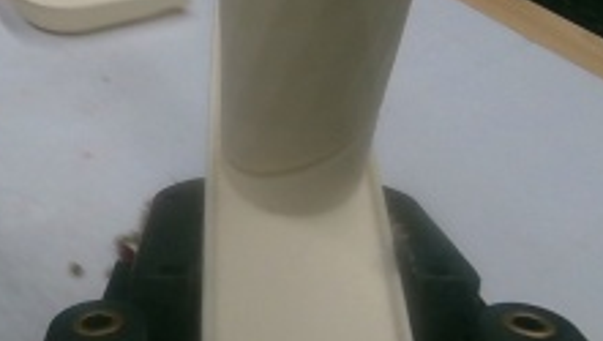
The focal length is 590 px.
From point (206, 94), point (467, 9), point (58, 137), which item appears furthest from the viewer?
point (467, 9)

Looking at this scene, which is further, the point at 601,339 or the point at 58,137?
the point at 58,137

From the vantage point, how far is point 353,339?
78mm

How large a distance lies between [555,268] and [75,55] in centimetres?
27.5

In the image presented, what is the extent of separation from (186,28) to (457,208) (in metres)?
0.199

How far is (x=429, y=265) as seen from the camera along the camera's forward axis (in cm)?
8.4

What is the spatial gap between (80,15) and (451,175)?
22.7cm

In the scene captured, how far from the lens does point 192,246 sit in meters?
0.085

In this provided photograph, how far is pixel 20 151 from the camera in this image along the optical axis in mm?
272

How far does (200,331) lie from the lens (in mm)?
77

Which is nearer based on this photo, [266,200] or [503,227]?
[266,200]

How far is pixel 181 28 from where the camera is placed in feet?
1.227

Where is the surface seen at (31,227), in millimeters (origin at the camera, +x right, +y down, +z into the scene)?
(-115, 24, 240)

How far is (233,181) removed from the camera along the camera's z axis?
0.310 ft

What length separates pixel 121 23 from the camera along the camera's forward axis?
36.1 centimetres

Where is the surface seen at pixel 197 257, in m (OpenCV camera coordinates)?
(-0.015, 0.012, 0.083)

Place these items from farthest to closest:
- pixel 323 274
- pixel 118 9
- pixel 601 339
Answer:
pixel 118 9 → pixel 601 339 → pixel 323 274

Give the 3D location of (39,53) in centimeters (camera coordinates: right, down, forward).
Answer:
(-15.1, -6.8, 33.0)

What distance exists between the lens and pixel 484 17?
0.452m

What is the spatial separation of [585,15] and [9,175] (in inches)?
71.43

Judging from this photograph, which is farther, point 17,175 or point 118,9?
point 118,9

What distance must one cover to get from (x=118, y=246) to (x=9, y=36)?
17.4 centimetres
